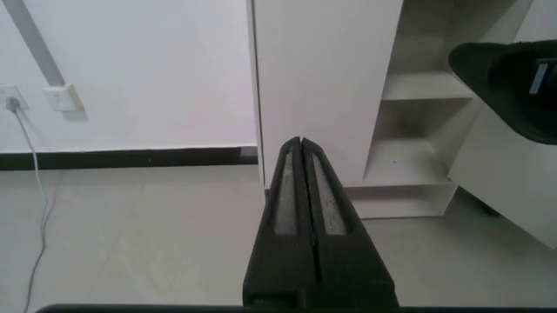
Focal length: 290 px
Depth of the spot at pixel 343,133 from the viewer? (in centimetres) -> The camera is 51cm from the spot at pixel 343,133.
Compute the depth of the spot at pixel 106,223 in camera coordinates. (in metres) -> That's 0.66m.
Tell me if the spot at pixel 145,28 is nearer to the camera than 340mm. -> No.
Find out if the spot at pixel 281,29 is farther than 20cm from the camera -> Yes.
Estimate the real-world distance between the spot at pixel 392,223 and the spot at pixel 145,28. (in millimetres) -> About 707mm apart.
